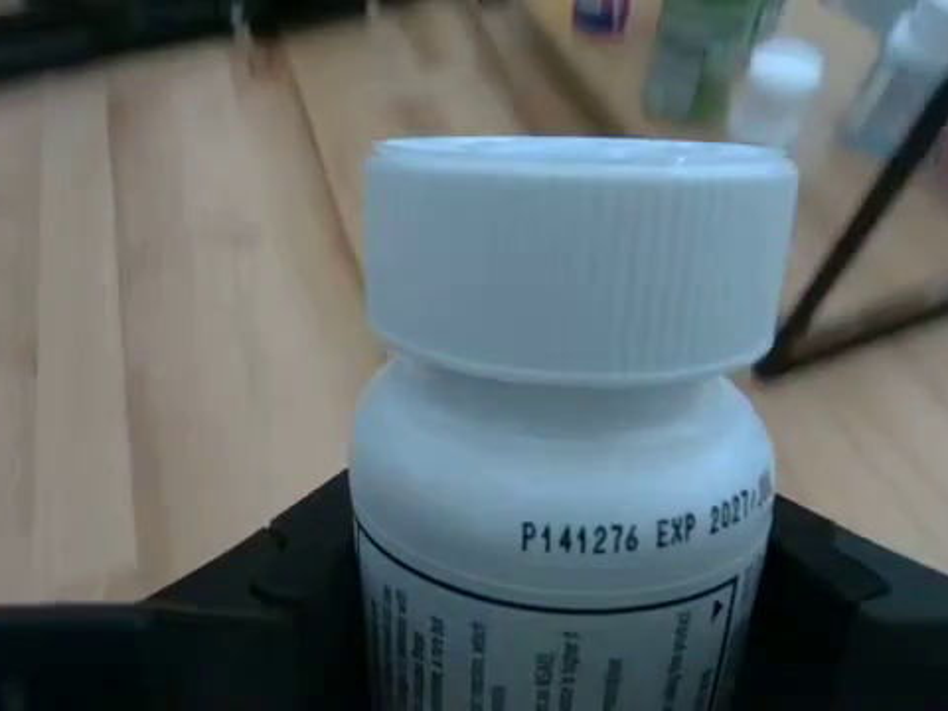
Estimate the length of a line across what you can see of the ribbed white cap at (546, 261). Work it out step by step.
Real size ≈ 4.2 cm
Opposite edges: (366, 261), (785, 261)
Apparent size = 785 - 366 = 419 px
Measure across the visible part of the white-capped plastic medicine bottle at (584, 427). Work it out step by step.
Real size ≈ 4.6 cm
Opposite edges: (359, 415), (767, 438)
Apparent size = √((767 - 359)² + (438 - 415)²) = 409 px
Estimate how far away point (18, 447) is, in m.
0.321
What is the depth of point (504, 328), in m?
0.058
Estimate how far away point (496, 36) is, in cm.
51.1
